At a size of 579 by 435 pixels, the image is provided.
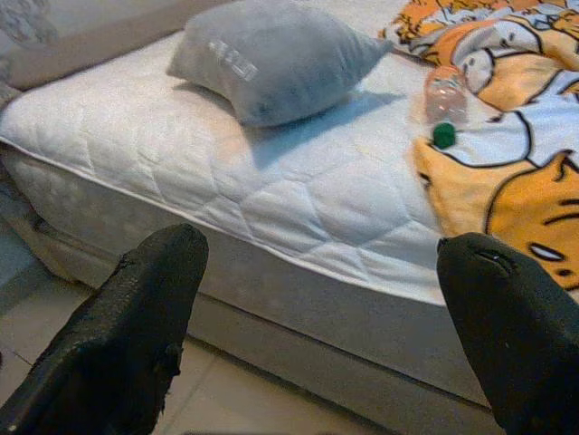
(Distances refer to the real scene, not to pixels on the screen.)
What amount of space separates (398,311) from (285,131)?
0.309 metres

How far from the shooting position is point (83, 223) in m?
0.856

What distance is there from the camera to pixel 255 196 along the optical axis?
0.533m

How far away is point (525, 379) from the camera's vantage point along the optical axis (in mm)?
66

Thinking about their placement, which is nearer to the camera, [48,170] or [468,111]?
[468,111]

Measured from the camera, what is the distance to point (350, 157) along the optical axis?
0.510 m

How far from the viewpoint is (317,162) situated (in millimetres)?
519

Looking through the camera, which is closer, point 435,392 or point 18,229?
point 435,392

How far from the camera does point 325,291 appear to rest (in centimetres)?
54.1

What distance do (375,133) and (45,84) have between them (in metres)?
0.888

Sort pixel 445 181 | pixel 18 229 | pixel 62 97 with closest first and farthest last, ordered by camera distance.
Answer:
pixel 445 181
pixel 62 97
pixel 18 229

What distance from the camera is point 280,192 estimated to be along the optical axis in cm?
51.7

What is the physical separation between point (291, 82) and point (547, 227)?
34.7cm

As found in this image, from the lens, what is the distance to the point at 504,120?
1.445 ft

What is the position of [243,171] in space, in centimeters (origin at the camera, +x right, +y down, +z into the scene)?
(-7.3, -6.9, 54.8)

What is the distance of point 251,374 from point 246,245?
49.0 cm

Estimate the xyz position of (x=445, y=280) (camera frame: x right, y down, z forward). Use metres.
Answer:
(0.040, 0.016, 0.098)

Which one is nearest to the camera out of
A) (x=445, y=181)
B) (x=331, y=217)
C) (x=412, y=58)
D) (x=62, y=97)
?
(x=445, y=181)

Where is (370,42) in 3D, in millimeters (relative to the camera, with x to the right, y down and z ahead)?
(114, -260, 543)

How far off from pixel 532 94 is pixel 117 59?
3.412 feet

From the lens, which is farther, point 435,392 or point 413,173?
point 435,392

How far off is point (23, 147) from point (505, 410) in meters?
0.987

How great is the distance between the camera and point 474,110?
0.534 m
